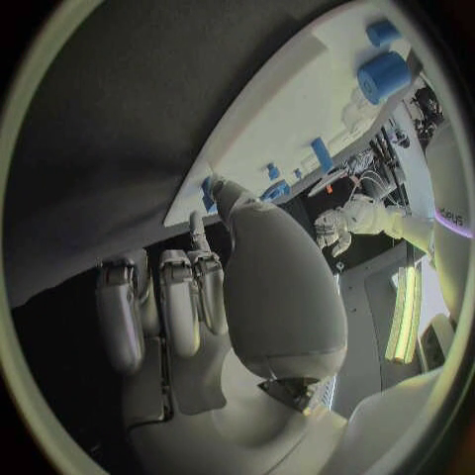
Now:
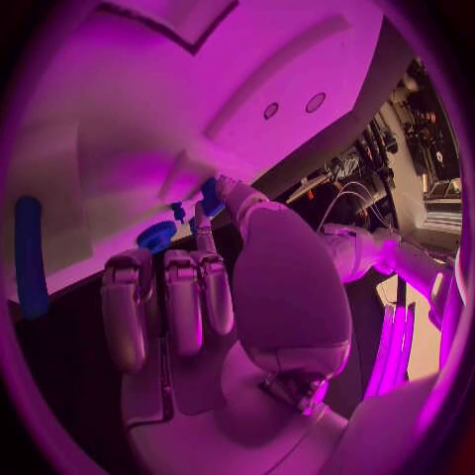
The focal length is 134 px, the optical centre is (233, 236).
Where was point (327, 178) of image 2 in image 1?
[345, 172]
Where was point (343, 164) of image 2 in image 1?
[360, 159]
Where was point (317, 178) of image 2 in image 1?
[336, 173]
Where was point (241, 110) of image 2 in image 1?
[340, 138]
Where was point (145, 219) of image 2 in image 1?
[286, 173]
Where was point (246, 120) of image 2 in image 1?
[339, 141]
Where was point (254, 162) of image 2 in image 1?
hidden
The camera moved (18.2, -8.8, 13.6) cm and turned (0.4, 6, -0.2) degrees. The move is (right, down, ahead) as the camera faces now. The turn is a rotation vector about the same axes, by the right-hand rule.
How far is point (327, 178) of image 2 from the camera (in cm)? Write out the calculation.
Match in image 1: (345, 172)
Lens distortion: too large to triangulate
Depth by eye ~ 113.4 cm
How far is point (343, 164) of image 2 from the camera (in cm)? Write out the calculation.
Match in image 1: (360, 159)
Lens distortion: too large to triangulate
Depth by eye ~ 87.2 cm
